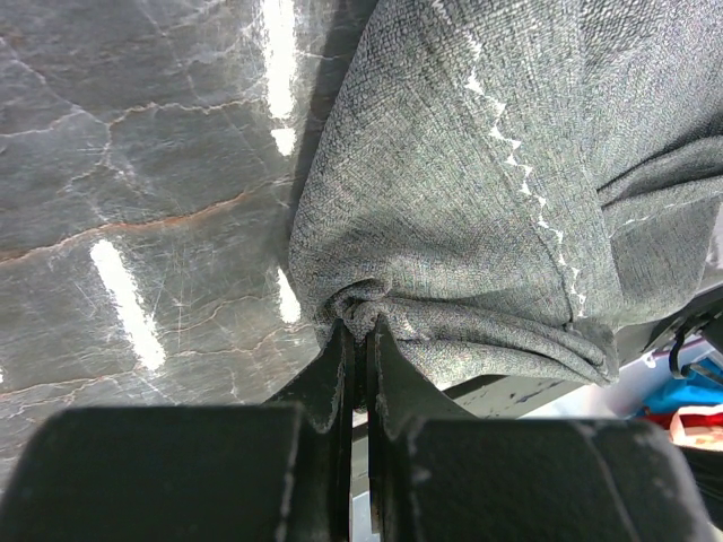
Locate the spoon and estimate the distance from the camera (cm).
I can't tell, because I don't see any spoon.
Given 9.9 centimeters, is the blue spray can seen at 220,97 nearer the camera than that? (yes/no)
I can't see the blue spray can here.
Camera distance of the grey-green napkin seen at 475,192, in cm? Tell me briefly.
14.8 centimeters, roughly.
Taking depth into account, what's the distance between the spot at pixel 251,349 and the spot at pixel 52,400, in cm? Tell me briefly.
About 6.2 centimeters, straight-line.
